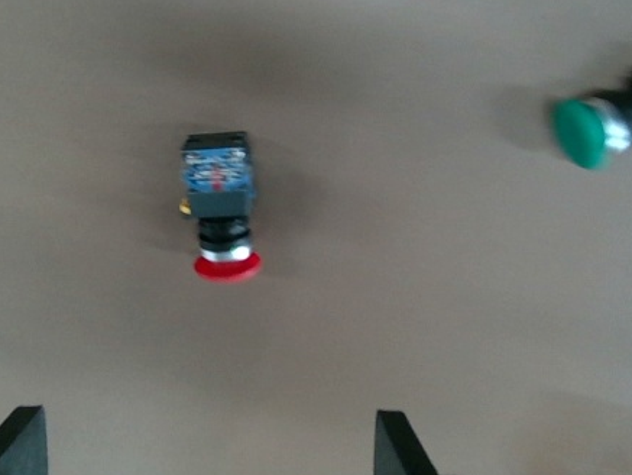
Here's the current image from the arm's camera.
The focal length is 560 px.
Would moving the gripper 10 cm in its pointing direction leave it still before the button at (220, 209)? (Y/N)
=> Y
In the hand cam, gripper up or down to aim squarely at the button at (220, 209)? Tell me briefly.
=> Direction: up.
